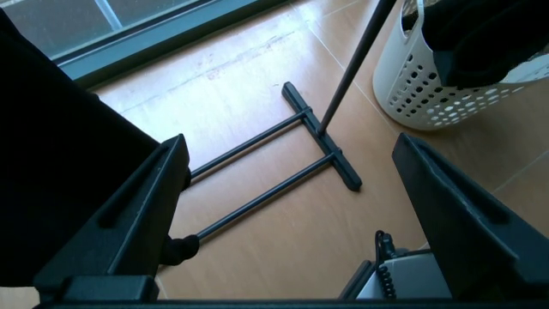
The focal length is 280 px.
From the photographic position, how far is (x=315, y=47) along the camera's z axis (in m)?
0.995

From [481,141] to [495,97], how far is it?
0.281 m

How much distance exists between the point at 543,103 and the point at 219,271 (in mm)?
1216

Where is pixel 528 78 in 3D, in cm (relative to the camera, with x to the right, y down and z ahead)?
(60.2, -18.0, 65.0)

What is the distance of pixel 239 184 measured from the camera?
813mm

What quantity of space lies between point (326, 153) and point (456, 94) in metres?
0.359

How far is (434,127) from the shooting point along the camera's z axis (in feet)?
2.775

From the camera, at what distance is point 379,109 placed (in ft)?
3.014

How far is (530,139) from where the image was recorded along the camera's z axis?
92.1 cm

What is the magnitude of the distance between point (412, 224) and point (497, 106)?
0.555 metres

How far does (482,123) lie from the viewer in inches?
36.80

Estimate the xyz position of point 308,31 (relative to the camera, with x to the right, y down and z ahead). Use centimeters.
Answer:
(13.4, -45.1, 101.8)

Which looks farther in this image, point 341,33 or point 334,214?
point 341,33

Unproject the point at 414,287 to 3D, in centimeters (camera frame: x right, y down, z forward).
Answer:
(27.7, 25.6, 53.8)

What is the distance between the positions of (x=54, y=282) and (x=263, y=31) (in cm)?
102.4

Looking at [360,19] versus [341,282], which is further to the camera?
[360,19]

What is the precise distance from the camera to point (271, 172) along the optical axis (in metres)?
0.829

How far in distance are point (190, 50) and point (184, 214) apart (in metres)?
0.555

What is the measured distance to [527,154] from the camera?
90.1 centimetres

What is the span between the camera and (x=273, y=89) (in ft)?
3.034
